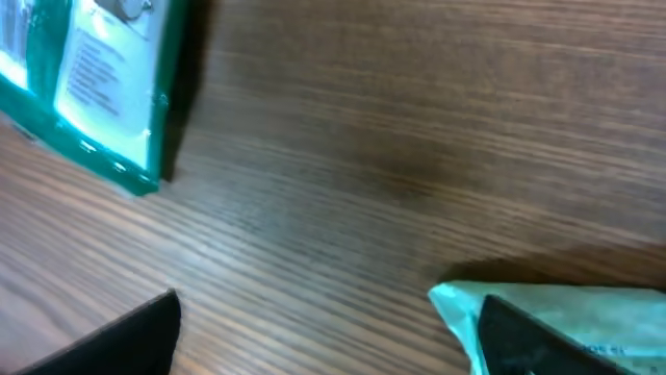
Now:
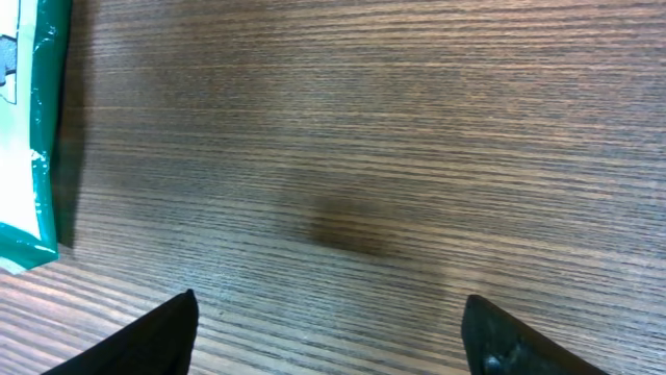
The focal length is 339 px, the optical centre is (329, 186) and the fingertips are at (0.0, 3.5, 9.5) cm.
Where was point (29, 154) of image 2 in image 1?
[150, 90]
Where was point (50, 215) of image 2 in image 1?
[158, 150]
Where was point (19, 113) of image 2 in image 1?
[148, 49]
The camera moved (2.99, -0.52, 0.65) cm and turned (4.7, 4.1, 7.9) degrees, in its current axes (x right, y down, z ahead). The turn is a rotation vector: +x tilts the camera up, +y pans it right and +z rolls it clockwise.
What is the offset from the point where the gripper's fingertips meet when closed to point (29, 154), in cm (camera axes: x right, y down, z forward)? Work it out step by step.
Match in image 1: (150, 90)
Lens distortion: small
Without the rotation = (150, 90) rotated by (-4.7, -4.1, -7.9) degrees = (111, 144)
Shift in x = 111 - 29 = 82 px
Pixels from centre = 111 - 329 = -218 px
Depth = (focal length * move right - pixels from centre * move ahead) / shift = (339 * 2.99 - (-218) * 0.65) / 82 = (1013.61 - (-141.7)) / 82 = 1155.31 / 82 = 14.1 cm
Right of the camera ~ -12.7 cm
Down from the camera ~ -1.3 cm
From the fingertips = (right, down, depth) - fingertips = (-12.7, -1.3, 14.1) - (0.0, 3.5, 9.5) = (-12.7, -4.8, 4.6) cm
If I closed now, would that point be between the fingertips? no
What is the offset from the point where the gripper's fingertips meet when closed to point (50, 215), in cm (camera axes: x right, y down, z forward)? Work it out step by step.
Match in image 1: (158, 150)
Lens distortion: small
Without the rotation = (158, 150) rotated by (-4.7, -4.1, -7.9) degrees = (125, 203)
Shift in x = 125 - 50 = 75 px
Pixels from centre = 125 - 329 = -204 px
Depth = (focal length * move right - pixels from centre * move ahead) / shift = (339 * 2.99 - (-204) * 0.65) / 75 = (1013.61 - (-132.6)) / 75 = 1146.21 / 75 = 15.3 cm
Right of the camera ~ -12.8 cm
Down from the camera ~ 1.3 cm
From the fingertips = (right, down, depth) - fingertips = (-12.8, 1.3, 15.3) - (0.0, 3.5, 9.5) = (-12.8, -2.2, 5.8) cm
If I closed now, would that point be between the fingertips? no
